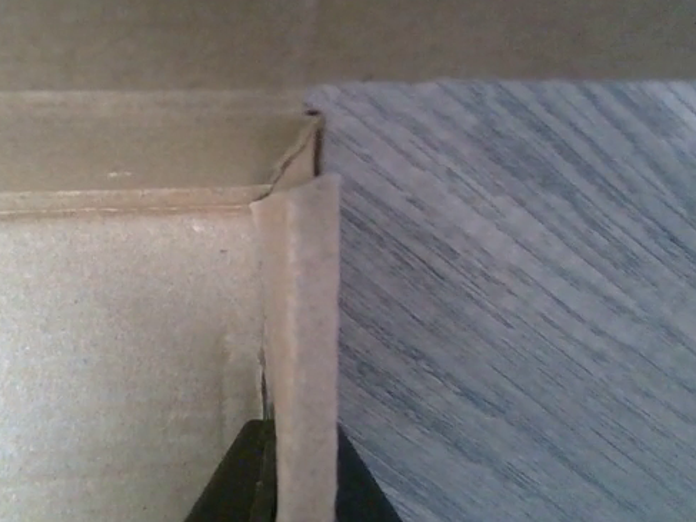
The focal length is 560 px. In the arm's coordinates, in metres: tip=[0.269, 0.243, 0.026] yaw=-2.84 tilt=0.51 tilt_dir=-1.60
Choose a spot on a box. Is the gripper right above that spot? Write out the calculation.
Box: at (76, 278)
Spot straight below the gripper: (290, 454)
Gap right in the image ≈ -0.038 m
Gap up in the image ≈ 0.031 m
Image right, in the arm's axes = (cos(yaw), sin(yaw)) = (cos(-2.84), sin(-2.84)) = (-0.955, -0.297)
Image up, in the arm's axes = (-sin(yaw), cos(yaw)) = (0.297, -0.955)
Move = gap right * image right + gap up * image up = -0.038 * (-0.955, -0.297) + 0.031 * (0.297, -0.955) = (0.045, -0.018) m
Goal = tip + move = (0.269, 0.243) + (0.045, -0.018) = (0.314, 0.225) m
Length of the move = sqrt(0.045^2 + (-0.018)^2) = 0.048 m
Lined up (within 0.02 m)? 0.048 >= 0.02, so no
